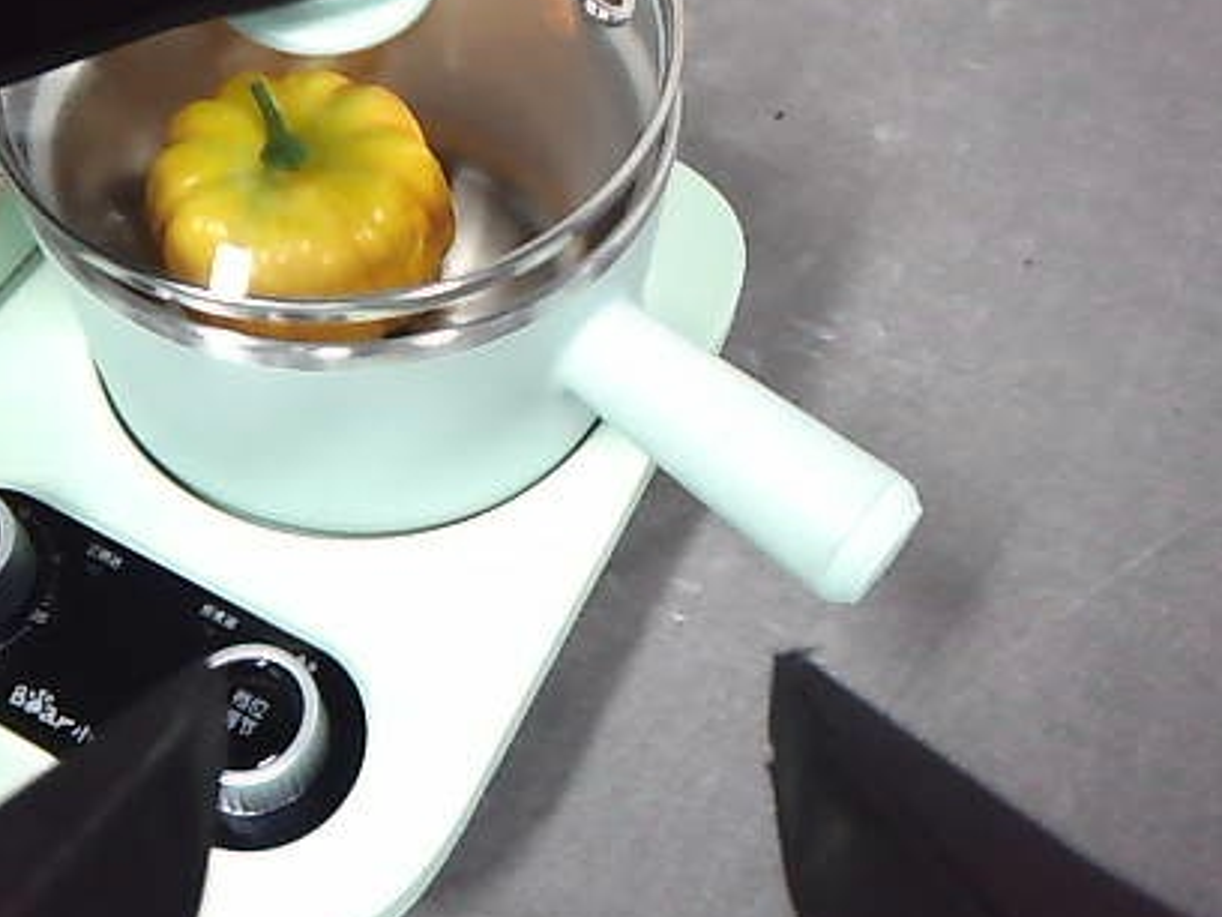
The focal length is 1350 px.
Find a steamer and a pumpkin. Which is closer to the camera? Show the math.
Steamer: pixel (381, 430), depth ≈ 30.2 cm
Pumpkin: pixel (304, 190), depth ≈ 34.6 cm
Compare the depths: 30.2 < 34.6
Closer: steamer
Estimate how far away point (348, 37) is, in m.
0.281
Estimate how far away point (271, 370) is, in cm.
28.0
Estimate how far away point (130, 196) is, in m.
0.347
